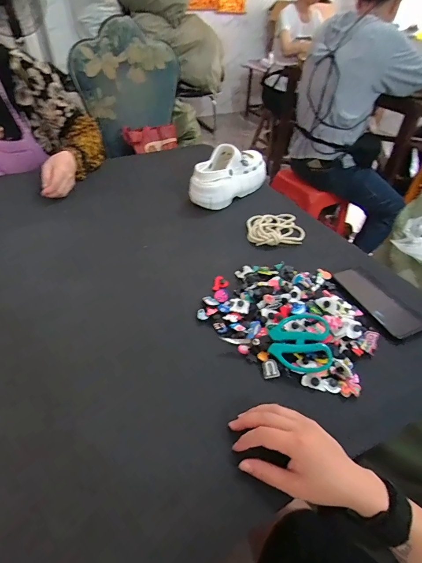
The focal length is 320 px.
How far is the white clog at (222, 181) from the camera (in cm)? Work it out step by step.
Opposite edges: (190, 178), (266, 178)
Physical span ≈ 19.5 cm
Span in the image = 266 − 190 = 76 px
Distance from the camera = focal length × physical span ÷ span in the image = 320 × 19.5 ÷ 76 = 82.1 cm
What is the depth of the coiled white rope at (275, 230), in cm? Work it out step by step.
Opposite edges: (246, 233), (305, 231)
Physical span ≈ 13.0 cm
Span in the image = √((305 − 246)² + (233 − 231)²) = 59 px
Distance from the camera = focal length × physical span ÷ span in the image = 320 × 13.0 ÷ 59 = 70.5 cm
